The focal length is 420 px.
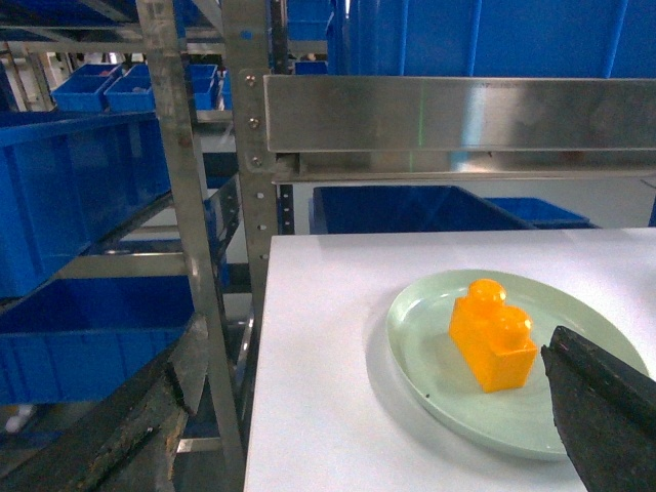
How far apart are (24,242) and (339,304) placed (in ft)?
1.182

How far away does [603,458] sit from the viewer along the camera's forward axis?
84mm

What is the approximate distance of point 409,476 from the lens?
9.49 inches

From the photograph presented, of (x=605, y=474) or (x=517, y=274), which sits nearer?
(x=605, y=474)

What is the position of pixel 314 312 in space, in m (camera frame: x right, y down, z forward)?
(-0.020, 0.052, 0.368)

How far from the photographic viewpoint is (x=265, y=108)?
38.5 centimetres

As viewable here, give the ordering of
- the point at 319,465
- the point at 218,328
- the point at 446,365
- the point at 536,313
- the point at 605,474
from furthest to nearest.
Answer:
the point at 218,328 → the point at 536,313 → the point at 446,365 → the point at 319,465 → the point at 605,474

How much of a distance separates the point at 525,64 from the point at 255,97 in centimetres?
29.7

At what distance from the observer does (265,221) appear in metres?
0.596

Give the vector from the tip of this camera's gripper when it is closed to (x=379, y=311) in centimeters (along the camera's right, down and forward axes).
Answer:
(2.9, 2.8, 26.8)

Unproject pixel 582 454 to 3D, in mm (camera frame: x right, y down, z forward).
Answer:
(53, 44, 89)

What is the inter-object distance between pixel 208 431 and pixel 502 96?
2.634 ft

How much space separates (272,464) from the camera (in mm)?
246

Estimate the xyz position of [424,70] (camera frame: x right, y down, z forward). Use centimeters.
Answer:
(8.3, -17.3, 38.9)

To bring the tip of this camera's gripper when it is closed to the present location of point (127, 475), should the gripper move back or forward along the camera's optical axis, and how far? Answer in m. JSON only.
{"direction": "back", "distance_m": 0.028}

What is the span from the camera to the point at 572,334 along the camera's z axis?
9.5cm

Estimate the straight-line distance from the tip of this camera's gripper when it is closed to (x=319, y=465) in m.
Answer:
0.180

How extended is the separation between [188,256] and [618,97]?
53.9 cm

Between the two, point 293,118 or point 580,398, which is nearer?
point 580,398

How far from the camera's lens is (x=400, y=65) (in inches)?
15.07

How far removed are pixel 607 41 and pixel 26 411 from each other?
1.138m

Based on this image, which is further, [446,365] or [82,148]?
[82,148]

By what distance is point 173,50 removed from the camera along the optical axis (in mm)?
454

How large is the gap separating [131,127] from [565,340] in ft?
2.587

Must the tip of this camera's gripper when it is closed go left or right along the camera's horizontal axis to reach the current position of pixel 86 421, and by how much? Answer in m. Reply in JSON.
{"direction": "left", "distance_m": 0.052}

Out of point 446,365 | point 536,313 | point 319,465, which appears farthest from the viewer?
point 536,313

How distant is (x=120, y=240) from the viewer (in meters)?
0.661
